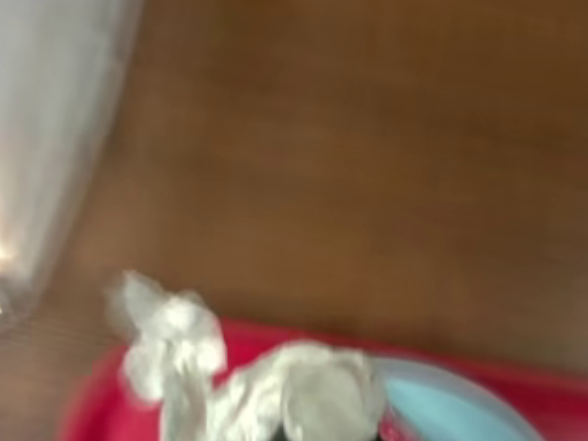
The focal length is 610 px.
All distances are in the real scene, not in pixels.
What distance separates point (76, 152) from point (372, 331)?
0.136m

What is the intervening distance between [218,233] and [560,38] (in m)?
0.181

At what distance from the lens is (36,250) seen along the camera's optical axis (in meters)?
0.234

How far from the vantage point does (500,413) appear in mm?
236

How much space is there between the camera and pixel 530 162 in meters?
0.267

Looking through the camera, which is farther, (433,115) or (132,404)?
(433,115)

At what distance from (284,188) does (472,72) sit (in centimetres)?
10.1

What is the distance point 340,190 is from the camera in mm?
255

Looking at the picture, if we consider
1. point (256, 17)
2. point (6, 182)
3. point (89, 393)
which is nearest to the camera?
point (89, 393)

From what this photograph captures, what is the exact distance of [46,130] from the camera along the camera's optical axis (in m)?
0.242

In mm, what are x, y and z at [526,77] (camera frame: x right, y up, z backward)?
(106, 65, -272)

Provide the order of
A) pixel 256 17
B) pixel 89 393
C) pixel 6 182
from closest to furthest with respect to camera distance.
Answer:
pixel 89 393 < pixel 6 182 < pixel 256 17

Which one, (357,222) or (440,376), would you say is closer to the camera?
(440,376)

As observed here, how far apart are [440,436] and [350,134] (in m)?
0.129

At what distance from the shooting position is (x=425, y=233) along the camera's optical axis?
25.7 cm

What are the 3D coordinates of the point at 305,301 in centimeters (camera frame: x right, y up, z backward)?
(0.5, -3.3, -24.7)

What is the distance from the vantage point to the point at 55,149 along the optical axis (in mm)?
240

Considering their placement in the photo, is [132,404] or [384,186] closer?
[132,404]

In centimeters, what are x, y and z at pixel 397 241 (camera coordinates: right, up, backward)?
(4.4, -0.9, -25.5)

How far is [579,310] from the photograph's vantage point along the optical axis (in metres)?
0.260

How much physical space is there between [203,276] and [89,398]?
6.1 centimetres

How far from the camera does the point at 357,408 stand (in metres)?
0.085
